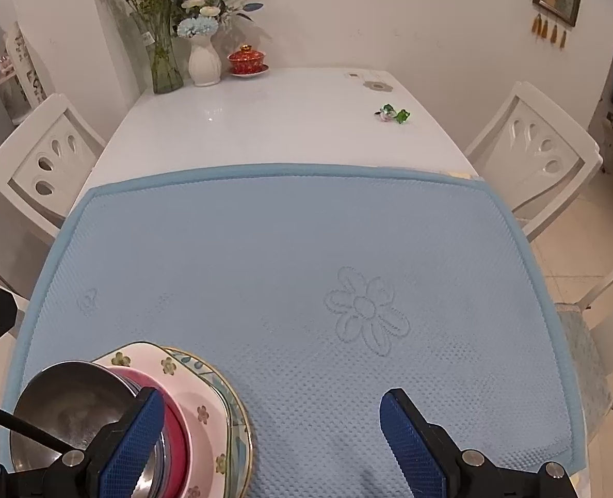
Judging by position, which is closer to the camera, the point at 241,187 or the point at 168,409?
the point at 168,409

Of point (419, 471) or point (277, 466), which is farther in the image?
point (277, 466)

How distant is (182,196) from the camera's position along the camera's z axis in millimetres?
451

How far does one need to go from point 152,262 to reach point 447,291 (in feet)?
1.214

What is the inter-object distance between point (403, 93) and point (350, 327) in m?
0.745

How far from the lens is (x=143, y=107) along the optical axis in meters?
0.735

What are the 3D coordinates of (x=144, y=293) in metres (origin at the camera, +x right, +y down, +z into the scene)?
(-0.192, 0.049, 0.341)

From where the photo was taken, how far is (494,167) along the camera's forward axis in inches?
31.40

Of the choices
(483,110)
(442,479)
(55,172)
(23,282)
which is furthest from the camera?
(483,110)

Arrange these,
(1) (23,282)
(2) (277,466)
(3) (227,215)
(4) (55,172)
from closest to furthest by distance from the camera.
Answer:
(2) (277,466), (3) (227,215), (4) (55,172), (1) (23,282)

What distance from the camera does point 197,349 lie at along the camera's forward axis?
0.989 ft

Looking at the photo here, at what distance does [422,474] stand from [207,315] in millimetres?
294

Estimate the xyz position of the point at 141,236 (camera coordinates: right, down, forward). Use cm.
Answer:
(-22.6, -2.5, 40.0)

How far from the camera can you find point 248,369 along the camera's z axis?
29.2cm

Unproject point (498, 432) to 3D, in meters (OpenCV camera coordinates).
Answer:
(0.214, 0.179, 0.252)

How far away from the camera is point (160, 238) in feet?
1.302

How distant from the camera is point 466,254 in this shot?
404 millimetres

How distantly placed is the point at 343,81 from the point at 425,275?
684mm

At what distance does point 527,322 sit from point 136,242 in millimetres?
538

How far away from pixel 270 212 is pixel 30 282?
106.7 centimetres

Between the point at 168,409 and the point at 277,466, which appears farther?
the point at 277,466

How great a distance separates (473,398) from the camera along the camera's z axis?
0.911 feet

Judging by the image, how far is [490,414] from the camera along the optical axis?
0.266 metres
